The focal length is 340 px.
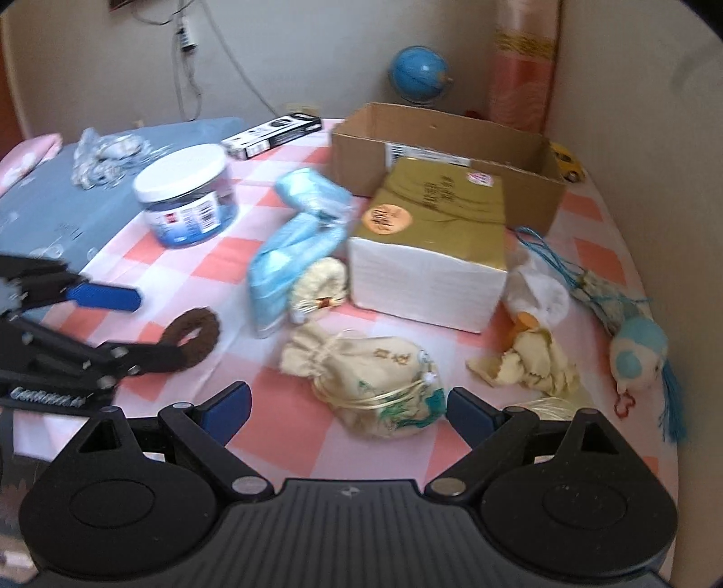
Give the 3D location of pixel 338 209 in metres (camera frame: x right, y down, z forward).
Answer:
(-0.011, -0.082, 0.267)

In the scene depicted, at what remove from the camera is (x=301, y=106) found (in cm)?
125.3

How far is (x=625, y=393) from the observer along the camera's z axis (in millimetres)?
173

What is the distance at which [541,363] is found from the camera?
166 mm

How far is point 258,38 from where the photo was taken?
3.392 ft

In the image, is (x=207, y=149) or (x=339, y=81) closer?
(x=207, y=149)

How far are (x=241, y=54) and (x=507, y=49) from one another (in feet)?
3.677

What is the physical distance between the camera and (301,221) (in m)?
0.225

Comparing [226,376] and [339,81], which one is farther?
[339,81]

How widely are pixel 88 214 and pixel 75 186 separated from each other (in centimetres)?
24.4

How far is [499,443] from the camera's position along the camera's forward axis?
7.0 centimetres

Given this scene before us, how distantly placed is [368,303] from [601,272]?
0.228 metres

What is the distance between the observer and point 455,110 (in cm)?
108.3

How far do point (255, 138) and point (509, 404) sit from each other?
462mm

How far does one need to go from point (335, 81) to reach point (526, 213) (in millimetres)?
1219

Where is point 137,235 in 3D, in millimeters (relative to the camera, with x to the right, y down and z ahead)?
(-244, -85, 321)

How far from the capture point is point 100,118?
4.876ft

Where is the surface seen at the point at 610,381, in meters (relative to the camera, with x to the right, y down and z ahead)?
(0.181, 0.049, 0.181)

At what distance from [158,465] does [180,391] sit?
152 mm

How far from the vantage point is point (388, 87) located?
3.604 feet

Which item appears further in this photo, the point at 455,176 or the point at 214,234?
the point at 214,234

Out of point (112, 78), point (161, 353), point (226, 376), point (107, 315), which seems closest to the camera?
point (161, 353)

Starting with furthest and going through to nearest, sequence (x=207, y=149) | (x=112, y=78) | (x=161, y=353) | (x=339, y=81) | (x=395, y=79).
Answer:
(x=112, y=78), (x=339, y=81), (x=395, y=79), (x=207, y=149), (x=161, y=353)
